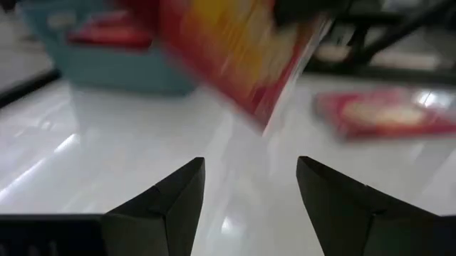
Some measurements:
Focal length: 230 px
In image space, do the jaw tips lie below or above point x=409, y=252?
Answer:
In the photo, the jaw tips are above point x=409, y=252.
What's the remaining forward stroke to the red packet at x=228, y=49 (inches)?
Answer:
1.4 inches ahead.
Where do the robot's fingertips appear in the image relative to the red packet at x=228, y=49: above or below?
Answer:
The robot's fingertips appear below the red packet at x=228, y=49 in the image.
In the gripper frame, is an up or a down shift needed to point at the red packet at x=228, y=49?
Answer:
It's up.
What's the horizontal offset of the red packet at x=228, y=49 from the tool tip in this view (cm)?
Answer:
Close to 1.1 centimeters to the left.
